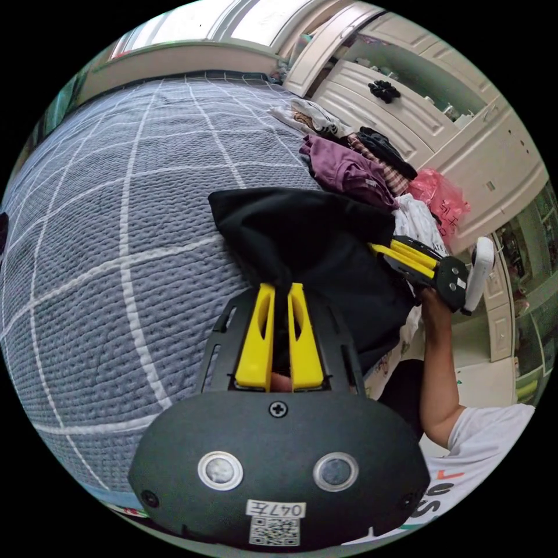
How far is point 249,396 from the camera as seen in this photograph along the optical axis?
49 mm

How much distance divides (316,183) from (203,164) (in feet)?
0.812

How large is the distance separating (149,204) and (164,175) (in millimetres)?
68

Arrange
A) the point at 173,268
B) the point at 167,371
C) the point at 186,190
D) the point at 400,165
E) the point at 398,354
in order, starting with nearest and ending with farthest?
the point at 167,371, the point at 173,268, the point at 186,190, the point at 398,354, the point at 400,165

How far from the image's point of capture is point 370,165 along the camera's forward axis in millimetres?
410

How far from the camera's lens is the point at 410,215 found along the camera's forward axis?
0.376m

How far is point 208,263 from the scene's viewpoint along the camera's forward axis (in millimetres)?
177

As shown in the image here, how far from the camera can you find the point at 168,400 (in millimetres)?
107

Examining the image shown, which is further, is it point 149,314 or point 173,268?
point 173,268

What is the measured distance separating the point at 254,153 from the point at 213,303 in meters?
0.335

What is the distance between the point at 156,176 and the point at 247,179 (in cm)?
15.8

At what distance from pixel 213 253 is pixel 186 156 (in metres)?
0.228

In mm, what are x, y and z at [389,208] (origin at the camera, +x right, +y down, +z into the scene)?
(319, -218, 389)

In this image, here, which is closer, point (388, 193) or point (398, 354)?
point (398, 354)

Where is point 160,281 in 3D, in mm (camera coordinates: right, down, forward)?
(-126, -3, 146)

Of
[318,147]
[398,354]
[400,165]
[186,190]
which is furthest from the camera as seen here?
[400,165]

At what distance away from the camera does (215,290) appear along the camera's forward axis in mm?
170

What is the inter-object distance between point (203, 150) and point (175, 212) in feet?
0.598

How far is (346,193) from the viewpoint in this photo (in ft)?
1.157

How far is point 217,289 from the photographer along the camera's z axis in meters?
0.172

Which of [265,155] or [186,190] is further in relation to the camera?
[265,155]

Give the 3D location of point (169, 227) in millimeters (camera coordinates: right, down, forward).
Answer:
(-139, -70, 171)

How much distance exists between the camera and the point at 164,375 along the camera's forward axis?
11.5cm
